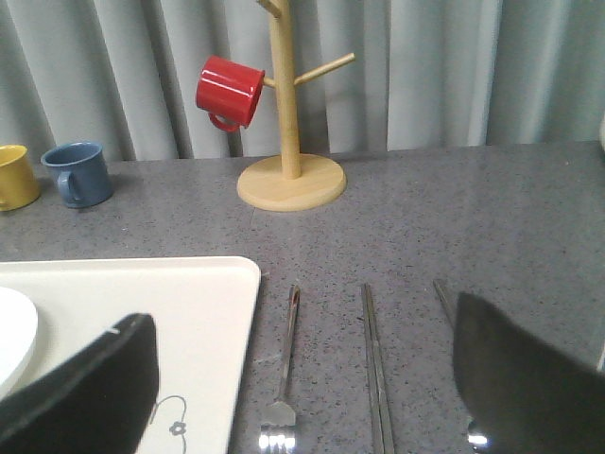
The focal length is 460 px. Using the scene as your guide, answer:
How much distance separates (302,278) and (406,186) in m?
0.225

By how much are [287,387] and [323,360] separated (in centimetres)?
3.7

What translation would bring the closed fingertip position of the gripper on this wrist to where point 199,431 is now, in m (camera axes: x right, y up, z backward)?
(-0.073, -0.120, -0.215)

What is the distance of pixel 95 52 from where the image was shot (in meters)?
0.683

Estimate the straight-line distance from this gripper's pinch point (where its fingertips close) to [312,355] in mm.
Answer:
281

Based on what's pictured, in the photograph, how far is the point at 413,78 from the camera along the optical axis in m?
0.653

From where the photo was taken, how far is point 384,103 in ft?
2.267

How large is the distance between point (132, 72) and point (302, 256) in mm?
387

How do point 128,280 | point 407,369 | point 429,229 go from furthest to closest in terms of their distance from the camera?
point 429,229
point 128,280
point 407,369

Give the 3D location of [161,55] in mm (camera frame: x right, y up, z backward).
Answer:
(-201, 233, -681)

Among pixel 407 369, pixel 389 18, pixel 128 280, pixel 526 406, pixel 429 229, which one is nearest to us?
pixel 526 406

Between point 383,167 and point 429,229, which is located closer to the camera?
point 429,229

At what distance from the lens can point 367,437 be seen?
32.1 centimetres

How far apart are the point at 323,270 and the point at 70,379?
1.313 ft

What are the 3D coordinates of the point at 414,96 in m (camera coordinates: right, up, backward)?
(0.164, 0.170, -0.668)

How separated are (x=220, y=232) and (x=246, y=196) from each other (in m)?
0.074

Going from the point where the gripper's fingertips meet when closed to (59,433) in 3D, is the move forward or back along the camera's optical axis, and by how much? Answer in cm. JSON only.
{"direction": "back", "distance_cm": 4.4}

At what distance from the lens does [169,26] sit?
643mm

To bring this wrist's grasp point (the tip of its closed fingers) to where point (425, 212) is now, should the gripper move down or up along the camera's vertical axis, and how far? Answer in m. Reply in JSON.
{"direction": "up", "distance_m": 0.036}

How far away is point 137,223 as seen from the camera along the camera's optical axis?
0.575 meters

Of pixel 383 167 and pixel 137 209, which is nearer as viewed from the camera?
pixel 137 209

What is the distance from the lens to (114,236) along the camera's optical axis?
55.3cm

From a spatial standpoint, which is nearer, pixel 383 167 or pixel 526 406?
pixel 526 406

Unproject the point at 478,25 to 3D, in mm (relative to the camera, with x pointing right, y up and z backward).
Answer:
(237, 253, -622)

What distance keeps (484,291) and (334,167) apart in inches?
11.01

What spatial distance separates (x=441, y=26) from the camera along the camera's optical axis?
0.630 meters

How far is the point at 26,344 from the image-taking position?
15.44 inches
